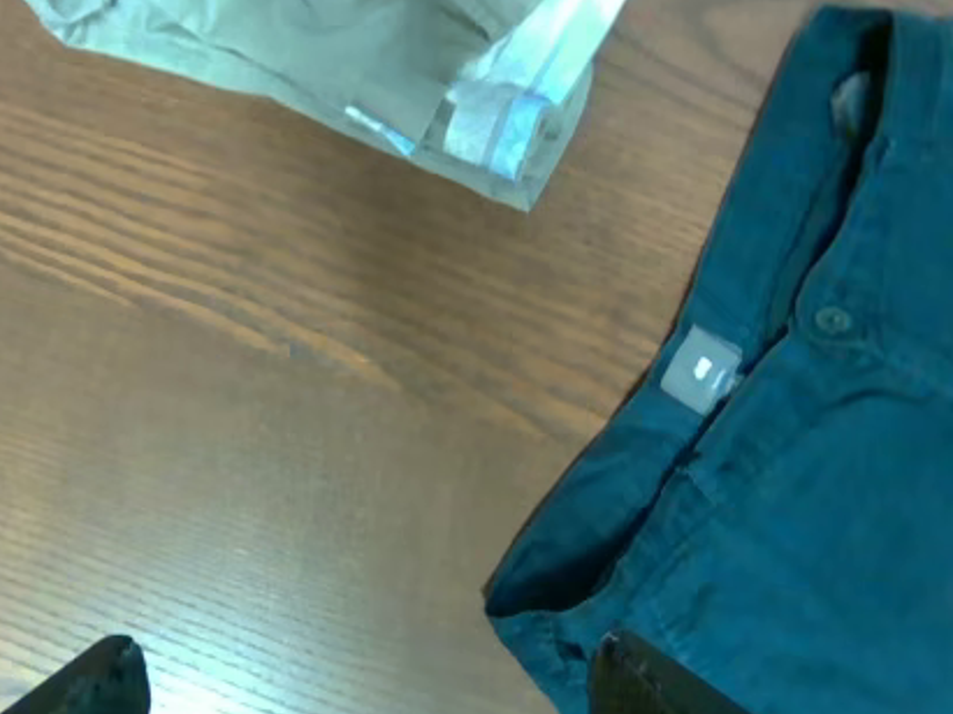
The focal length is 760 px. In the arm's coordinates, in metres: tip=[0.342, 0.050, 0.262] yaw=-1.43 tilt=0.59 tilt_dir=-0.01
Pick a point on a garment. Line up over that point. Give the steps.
Garment: at (819, 518)
Where the gripper would land: (311, 549)
Error right in the picture ≈ 0.257 m
Error up in the picture ≈ 0.016 m
Picture right, in the arm's axes = (cos(yaw), sin(yaw)) = (cos(-1.43), sin(-1.43)) = (0.140, -0.990)
Picture up, in the arm's axes = (-sin(yaw), cos(yaw)) = (0.990, 0.140)
Move = error right × picture right + error up × picture up = 0.257 × (0.140, -0.990) + 0.016 × (0.990, 0.140) = (0.052, -0.252) m
New position = tip + move = (0.342, 0.050) + (0.052, -0.252) = (0.394, -0.202) m
Distance to move = √(0.052² + (-0.252)²) = 0.257 m
Lined up before the move (within 0.02 m)? 0.257 ≥ 0.02, so no
